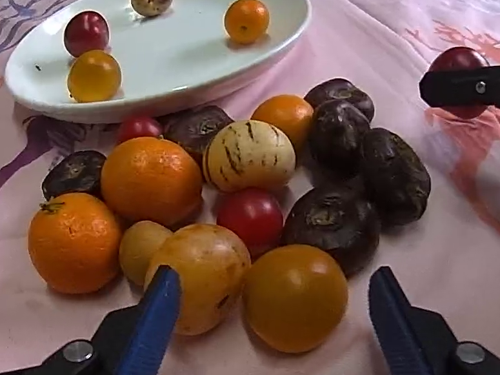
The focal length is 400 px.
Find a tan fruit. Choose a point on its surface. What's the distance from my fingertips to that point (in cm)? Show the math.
Where the fingertips would meet: at (272, 280), depth ≈ 13.1 cm
Tan fruit: at (209, 257), depth ≈ 13.3 cm
Forward = object depth − fingertip depth = 13.3 − 13.1 = 0.2 cm
Right of the fingertips ≈ -2.2 cm
Down from the fingertips ≈ -0.7 cm
Distance = √(forward² + right² + down²) = √(0.2² + (-2.2)² + (-0.7)²) = 2.3 cm
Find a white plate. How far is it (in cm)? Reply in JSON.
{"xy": [177, 59], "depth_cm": 29.7}
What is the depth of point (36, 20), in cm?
42.9
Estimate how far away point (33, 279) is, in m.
0.17
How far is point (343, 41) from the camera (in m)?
0.32
